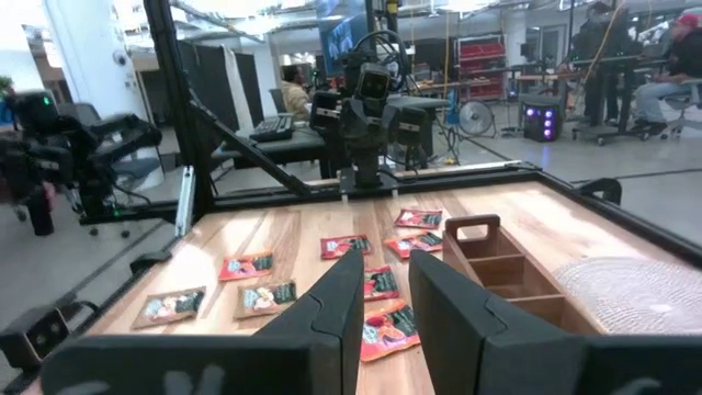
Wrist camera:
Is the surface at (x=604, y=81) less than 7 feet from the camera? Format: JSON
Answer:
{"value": false}
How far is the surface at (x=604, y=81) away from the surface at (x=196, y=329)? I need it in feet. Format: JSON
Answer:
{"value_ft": 16.5}
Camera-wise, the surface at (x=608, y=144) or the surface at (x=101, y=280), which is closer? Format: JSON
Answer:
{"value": "surface at (x=101, y=280)"}
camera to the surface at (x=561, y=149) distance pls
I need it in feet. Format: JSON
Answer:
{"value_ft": 13.7}
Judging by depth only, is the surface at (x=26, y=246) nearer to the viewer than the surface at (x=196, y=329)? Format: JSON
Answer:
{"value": false}
